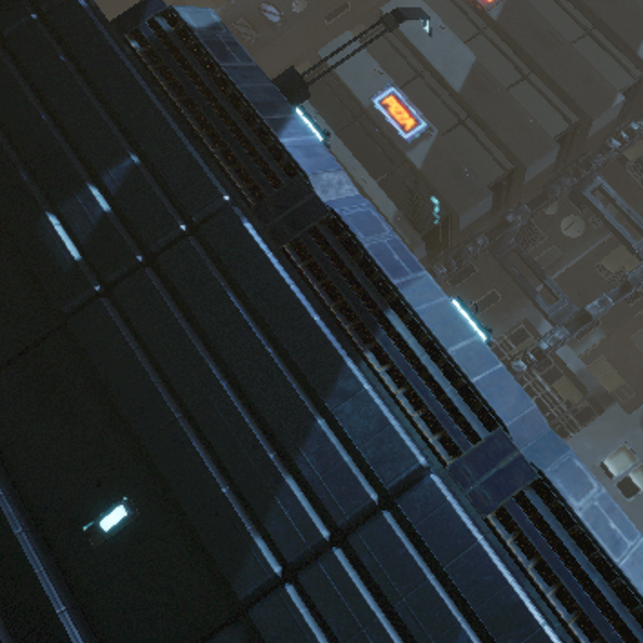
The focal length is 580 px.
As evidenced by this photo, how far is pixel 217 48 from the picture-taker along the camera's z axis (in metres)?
13.2

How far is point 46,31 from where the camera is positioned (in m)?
13.3

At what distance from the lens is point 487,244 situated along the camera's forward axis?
2089 centimetres

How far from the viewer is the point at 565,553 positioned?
852cm

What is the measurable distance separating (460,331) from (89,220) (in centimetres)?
706

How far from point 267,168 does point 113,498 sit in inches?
264

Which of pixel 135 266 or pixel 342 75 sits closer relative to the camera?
pixel 135 266

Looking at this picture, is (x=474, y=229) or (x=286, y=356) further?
(x=474, y=229)

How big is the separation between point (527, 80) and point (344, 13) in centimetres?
971

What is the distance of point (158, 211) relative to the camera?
11350 millimetres

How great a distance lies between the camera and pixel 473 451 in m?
9.13

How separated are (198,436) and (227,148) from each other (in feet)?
18.8

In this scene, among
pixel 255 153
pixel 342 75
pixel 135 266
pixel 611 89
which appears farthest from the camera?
pixel 342 75

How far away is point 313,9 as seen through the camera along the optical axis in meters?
26.7

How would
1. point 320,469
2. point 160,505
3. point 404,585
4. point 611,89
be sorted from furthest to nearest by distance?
1. point 611,89
2. point 160,505
3. point 320,469
4. point 404,585

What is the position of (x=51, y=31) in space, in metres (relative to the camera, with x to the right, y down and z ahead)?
(-5.34, -5.79, 13.54)

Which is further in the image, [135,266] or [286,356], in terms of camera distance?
[135,266]

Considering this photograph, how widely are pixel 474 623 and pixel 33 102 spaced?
12.6 meters

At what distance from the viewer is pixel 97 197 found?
11752 mm

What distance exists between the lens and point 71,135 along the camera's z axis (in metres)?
12.3

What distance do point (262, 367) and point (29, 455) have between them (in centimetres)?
432

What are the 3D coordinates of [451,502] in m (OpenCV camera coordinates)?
(2.03, 2.81, 8.56)

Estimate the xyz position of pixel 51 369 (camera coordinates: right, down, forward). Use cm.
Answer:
(-467, 93, 1103)
